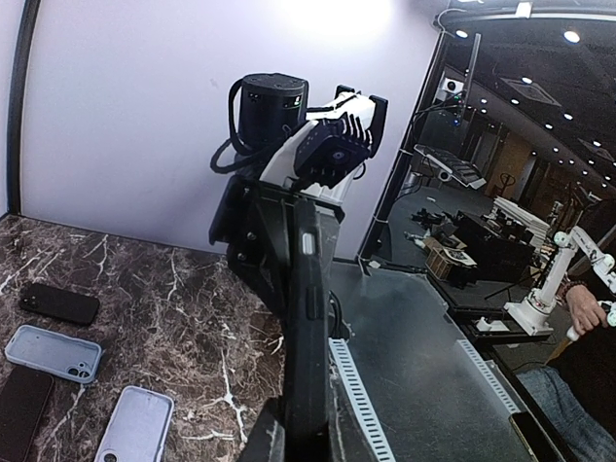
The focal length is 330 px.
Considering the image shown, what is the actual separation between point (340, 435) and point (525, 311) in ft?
3.615

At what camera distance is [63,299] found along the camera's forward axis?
0.470 meters

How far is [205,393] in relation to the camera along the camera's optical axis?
43.6 centimetres

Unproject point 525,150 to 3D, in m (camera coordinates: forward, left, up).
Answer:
(4.312, -3.356, 1.244)

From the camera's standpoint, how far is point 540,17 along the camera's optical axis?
40.3 centimetres

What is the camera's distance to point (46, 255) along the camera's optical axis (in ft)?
1.813

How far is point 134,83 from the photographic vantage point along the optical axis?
63.8 centimetres

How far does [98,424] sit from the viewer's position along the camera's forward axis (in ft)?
1.050

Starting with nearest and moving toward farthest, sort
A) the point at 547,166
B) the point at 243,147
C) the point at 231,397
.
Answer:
the point at 243,147 → the point at 231,397 → the point at 547,166

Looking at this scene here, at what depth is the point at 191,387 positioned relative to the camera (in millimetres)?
436

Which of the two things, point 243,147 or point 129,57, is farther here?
point 129,57

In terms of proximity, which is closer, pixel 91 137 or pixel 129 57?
pixel 129 57

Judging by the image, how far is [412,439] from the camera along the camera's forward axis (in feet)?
1.496

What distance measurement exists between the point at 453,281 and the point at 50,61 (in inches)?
135.03

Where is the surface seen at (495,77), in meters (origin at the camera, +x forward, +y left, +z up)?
(3.979, -2.741, 2.227)

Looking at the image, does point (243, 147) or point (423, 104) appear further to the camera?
point (423, 104)

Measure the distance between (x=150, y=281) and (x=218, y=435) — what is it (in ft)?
1.161

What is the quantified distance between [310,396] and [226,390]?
17.33 inches

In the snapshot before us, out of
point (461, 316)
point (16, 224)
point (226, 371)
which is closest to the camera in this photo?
point (226, 371)

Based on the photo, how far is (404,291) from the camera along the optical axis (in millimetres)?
919

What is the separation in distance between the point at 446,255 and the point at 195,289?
9.915ft

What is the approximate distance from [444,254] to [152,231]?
3017 mm

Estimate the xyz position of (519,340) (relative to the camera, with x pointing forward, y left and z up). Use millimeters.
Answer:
(834, -640, -330)
